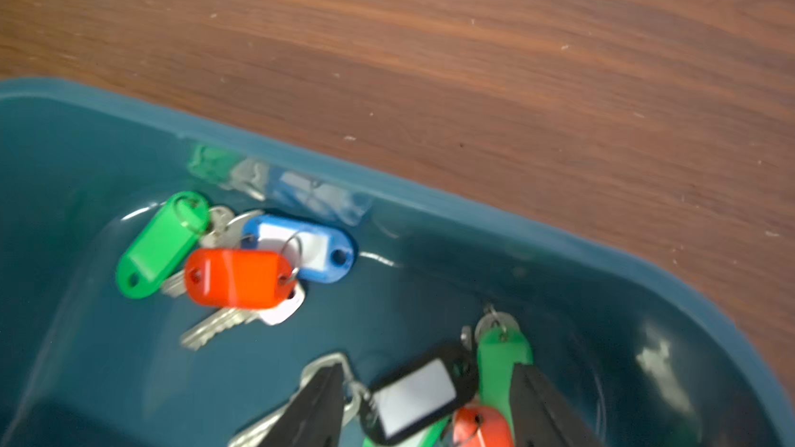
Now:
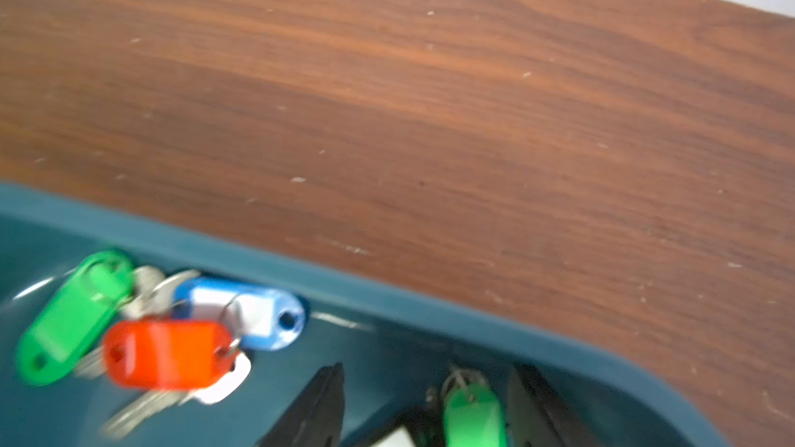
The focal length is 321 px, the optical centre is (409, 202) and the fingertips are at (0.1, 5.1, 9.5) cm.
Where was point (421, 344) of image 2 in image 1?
[458, 287]
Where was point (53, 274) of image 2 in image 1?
[145, 208]
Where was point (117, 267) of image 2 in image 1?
[197, 204]
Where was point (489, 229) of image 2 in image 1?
[524, 189]
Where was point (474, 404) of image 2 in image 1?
[505, 344]
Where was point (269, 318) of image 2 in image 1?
[323, 254]
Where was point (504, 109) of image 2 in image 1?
[542, 79]
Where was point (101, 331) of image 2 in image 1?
[184, 256]
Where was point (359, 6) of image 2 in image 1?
out of view
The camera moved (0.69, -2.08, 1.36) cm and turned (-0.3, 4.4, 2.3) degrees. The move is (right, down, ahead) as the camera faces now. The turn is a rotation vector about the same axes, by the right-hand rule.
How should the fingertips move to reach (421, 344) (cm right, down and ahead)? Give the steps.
In image 1: (458, 287)
Lens distortion: small
Corrected for the turn = (458, 287) rotated by (0.3, -4.4, -2.3) degrees = (436, 283)
Shift in y = 283 − 344 = -61 px
Pixels from centre = 283 − 202 = 81 px
Depth = (focal length × move down − pixels from centre × move ahead) / shift = (321 × (-2.08) − 81 × 1.36) / (-61) = (-667.68 − 110.16) / (-61) = -777.84 / (-61) = 12.8 cm
Right of the camera ≈ 0.5 cm
Down from the camera ≈ 5.3 cm
From the fingertips = (right, down, depth) − fingertips = (0.5, 5.3, 12.8) − (0.1, 5.1, 9.5) = (0.4, 0.2, 3.3) cm
Would the fingertips close on that exact spot? no
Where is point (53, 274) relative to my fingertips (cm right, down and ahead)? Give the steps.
In image 1: (145, 208)
Lens distortion: small
Corrected for the turn = (145, 208) rotated by (0.3, -4.4, -2.3) degrees = (101, 219)
Shift in y = 219 − 274 = -55 px
Pixels from centre = 219 − 202 = 17 px
Depth = (focal length × move down − pixels from centre × move ahead) / shift = (321 × (-2.08) − 17 × 1.36) / (-55) = (-667.68 − 23.12) / (-55) = -690.8 / (-55) = 12.6 cm
Right of the camera ≈ -14.1 cm
Down from the camera ≈ 2.6 cm
From the fingertips = (right, down, depth) − fingertips = (-14.1, 2.6, 12.6) − (0.1, 5.1, 9.5) = (-14.2, -2.5, 3.1) cm
Would the fingertips close on that exact spot? no
